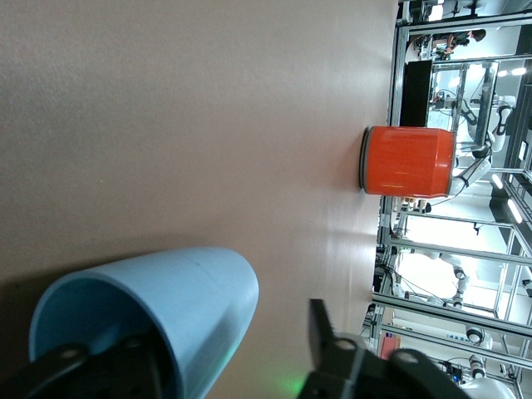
**camera to the cup at (167, 299) distance pls
Use m.**
0.123

**How big is the sideways gap from the hand to the cup at (167, 299), and which way? Use m.**
0.028 to the left

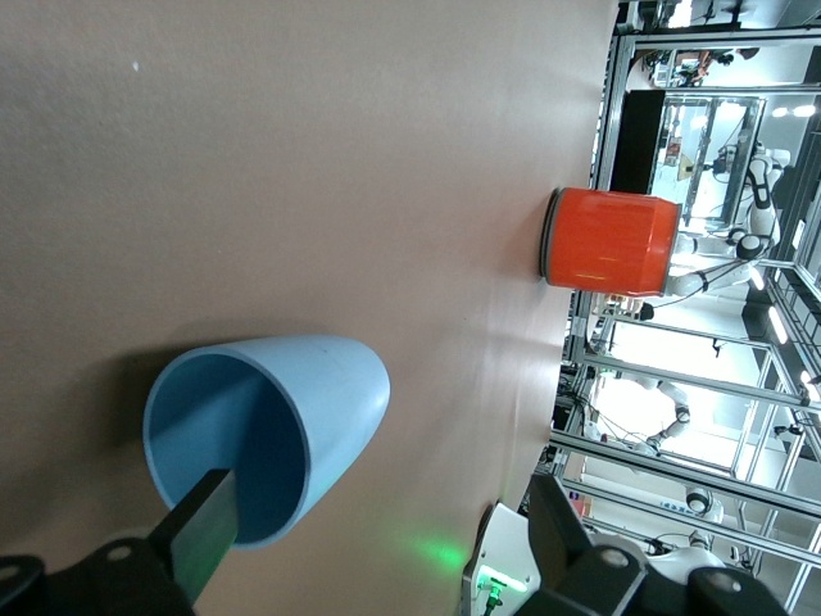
**camera to the cup at (277, 425) distance pls
Use m.**
0.245

**How big is the sideways gap from the hand to the cup at (277, 425), and which way? Use m.**
0.057 to the left

